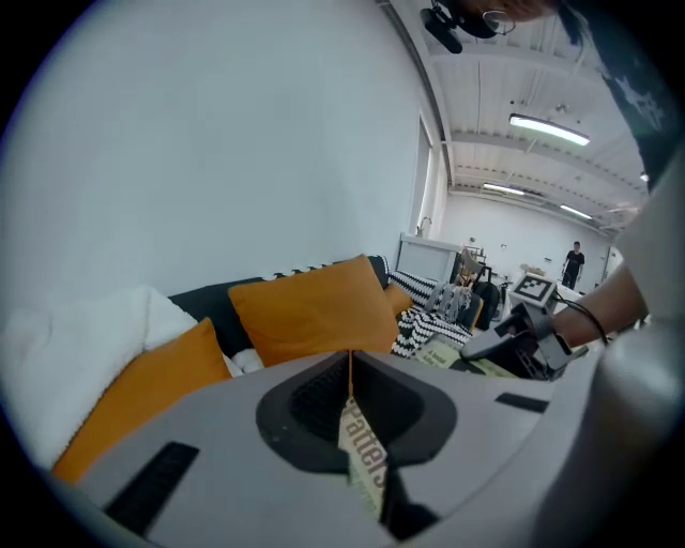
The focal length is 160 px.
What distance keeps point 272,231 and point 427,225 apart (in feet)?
5.723

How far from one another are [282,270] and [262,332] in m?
0.235

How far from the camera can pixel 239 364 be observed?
0.292 m

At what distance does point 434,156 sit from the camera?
7.742 ft

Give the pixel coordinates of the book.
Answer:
(362, 459)

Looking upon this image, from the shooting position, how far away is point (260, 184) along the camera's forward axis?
35.9cm

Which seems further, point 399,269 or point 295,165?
point 399,269

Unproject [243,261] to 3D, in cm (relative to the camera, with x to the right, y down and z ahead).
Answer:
(-25.9, -3.0, 38.0)

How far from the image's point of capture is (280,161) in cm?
37.9

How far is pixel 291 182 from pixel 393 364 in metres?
0.505

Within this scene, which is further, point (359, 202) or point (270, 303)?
point (359, 202)

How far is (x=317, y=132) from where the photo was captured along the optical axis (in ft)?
1.415

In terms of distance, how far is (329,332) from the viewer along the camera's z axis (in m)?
0.361

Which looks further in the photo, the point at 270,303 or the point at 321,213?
the point at 321,213

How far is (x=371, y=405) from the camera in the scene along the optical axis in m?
0.082

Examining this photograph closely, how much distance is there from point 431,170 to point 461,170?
1.885 m

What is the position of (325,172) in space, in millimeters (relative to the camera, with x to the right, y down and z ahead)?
(-62, -357, 518)

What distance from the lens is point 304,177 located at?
0.457 metres
